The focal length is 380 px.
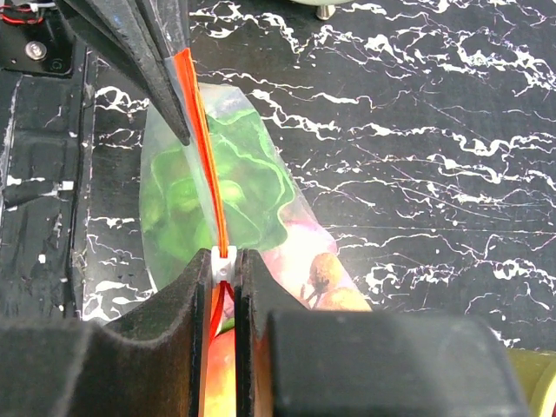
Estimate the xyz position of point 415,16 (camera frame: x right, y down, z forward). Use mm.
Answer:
(194, -272, 552)

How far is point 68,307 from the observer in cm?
34.3

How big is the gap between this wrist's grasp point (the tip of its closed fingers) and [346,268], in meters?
0.32

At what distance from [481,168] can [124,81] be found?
0.47 m

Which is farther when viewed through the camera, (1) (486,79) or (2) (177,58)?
(1) (486,79)

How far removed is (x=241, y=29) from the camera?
45.7 centimetres

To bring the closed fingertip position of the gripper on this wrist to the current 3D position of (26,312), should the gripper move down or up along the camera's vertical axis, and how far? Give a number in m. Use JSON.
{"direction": "down", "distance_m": 0.079}

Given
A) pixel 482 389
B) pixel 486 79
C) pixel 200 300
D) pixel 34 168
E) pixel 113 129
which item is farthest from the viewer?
pixel 486 79

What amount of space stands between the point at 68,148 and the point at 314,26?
1.110 ft

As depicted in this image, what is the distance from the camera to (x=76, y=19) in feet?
0.47

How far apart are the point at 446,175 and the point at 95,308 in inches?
17.94

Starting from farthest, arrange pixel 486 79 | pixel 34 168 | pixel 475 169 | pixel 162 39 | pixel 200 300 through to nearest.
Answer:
pixel 486 79
pixel 475 169
pixel 34 168
pixel 162 39
pixel 200 300

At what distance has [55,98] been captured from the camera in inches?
14.67

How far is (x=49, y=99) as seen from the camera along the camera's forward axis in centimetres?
37.0

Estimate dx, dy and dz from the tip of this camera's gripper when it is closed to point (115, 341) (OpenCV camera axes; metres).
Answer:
(0.004, -0.005, -0.111)

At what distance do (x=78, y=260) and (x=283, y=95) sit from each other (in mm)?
295

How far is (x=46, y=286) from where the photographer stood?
1.115ft

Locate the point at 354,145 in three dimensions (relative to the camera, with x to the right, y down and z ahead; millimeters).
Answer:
(94, -78, 479)

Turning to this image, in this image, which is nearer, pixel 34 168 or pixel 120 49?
pixel 120 49

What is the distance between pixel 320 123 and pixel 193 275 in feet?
1.27

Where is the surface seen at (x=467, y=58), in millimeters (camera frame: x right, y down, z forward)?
(274, -218, 570)

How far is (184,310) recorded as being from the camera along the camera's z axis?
82 mm

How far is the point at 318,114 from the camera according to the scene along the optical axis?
47.0 centimetres

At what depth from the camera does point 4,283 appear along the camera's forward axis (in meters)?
0.33

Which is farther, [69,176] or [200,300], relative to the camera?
[69,176]

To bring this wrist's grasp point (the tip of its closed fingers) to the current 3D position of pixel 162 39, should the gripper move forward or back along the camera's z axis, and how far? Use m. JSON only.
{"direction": "back", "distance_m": 0.022}

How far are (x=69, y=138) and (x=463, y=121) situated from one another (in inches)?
19.89
